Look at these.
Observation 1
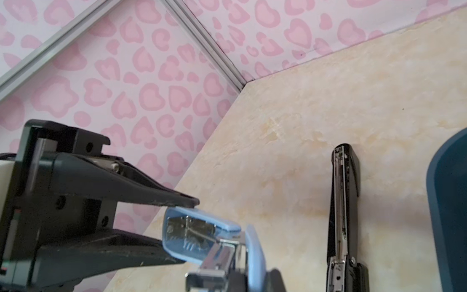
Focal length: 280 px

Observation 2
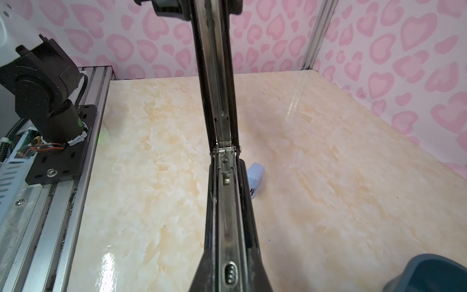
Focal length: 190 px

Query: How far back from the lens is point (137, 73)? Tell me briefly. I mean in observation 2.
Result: About 24.6 in from the camera.
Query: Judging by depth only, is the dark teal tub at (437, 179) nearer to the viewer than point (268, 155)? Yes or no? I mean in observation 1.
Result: Yes.
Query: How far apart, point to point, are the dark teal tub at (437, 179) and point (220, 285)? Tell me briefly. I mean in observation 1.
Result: Around 7.5 in, point to point.
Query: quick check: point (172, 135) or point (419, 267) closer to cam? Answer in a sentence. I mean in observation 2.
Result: Point (419, 267) sits closer.
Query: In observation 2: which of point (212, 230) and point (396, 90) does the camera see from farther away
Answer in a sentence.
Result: Point (396, 90) is the more distant one.
